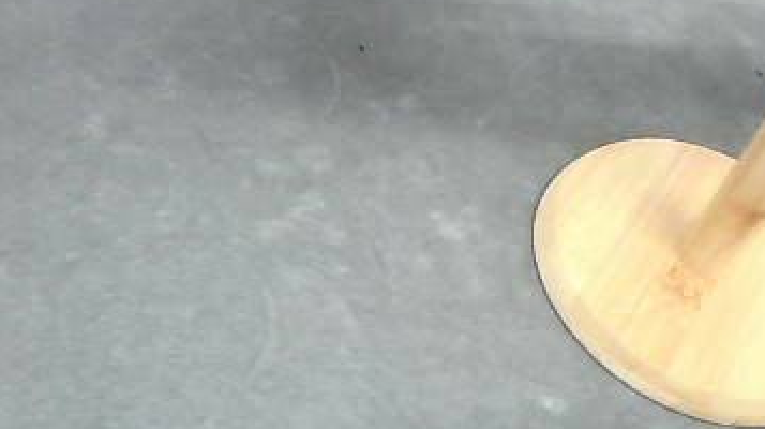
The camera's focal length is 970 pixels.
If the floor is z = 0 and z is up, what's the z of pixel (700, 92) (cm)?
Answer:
0.0 centimeters
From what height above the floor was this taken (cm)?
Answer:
29.6 centimeters
